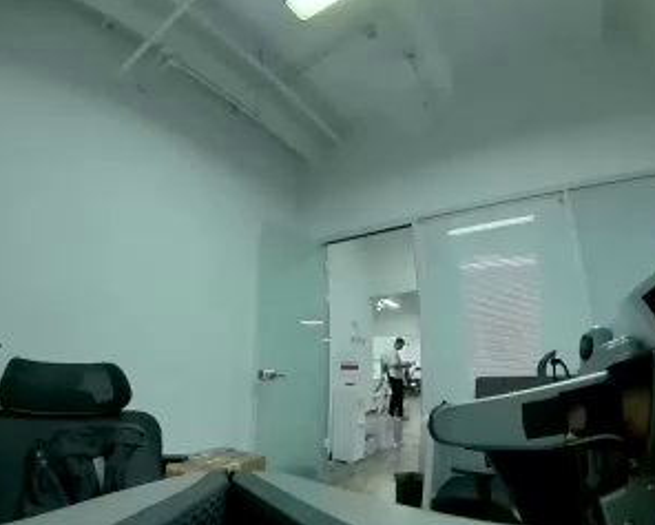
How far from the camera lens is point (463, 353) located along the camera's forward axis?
9.464 feet

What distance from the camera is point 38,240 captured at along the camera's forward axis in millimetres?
1372

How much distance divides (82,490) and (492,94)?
13.765 feet

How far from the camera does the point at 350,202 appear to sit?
3750mm

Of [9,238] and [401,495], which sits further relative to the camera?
[401,495]

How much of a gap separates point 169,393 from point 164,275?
0.830 metres

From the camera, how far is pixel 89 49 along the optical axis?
1873 millimetres

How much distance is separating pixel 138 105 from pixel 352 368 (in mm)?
3260

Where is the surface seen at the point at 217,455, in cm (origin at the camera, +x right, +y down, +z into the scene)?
(-71.4, 136.7, 202.6)

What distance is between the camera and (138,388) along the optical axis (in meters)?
1.754

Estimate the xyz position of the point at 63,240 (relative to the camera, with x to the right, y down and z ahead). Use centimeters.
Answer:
(-146.5, -17.3, 150.6)

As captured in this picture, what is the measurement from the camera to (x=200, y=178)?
2636 millimetres

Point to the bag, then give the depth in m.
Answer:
[74,468], 0.525 m

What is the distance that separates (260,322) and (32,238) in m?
1.950

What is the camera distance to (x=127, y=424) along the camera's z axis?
74.9 centimetres

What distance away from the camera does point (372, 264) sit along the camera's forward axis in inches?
142.19

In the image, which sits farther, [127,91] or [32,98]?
[127,91]

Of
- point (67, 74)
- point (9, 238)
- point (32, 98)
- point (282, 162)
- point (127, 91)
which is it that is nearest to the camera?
point (9, 238)
